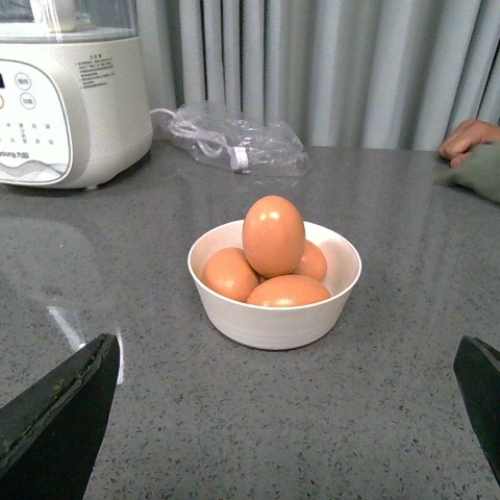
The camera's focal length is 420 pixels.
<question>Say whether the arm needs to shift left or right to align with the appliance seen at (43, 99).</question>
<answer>Left</answer>
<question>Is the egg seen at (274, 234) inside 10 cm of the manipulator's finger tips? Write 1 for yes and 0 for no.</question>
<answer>0</answer>
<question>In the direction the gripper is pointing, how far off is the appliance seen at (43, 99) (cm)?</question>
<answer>Around 36.1 cm</answer>
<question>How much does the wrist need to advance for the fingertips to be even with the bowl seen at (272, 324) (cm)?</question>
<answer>Around 11.7 cm</answer>
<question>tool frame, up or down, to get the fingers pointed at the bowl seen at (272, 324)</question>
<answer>Down</answer>
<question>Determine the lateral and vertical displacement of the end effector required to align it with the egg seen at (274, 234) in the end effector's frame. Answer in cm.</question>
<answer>0.9 cm right, 5.1 cm down</answer>
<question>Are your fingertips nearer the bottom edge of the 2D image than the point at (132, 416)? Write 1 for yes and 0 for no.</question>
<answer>0</answer>
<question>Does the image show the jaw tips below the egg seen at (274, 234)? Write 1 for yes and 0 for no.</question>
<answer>1</answer>
